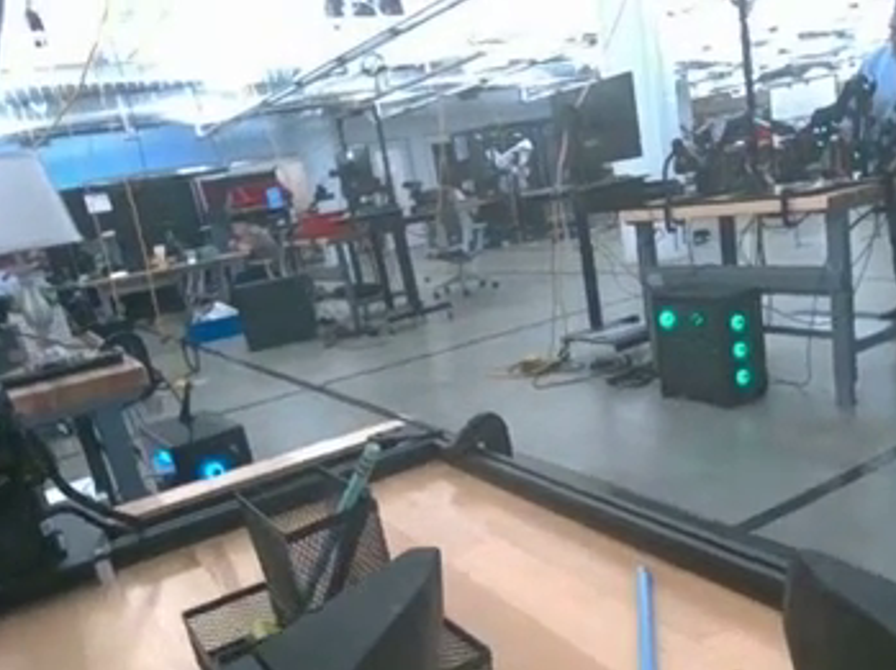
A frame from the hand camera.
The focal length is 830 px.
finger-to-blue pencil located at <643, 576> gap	419 mm
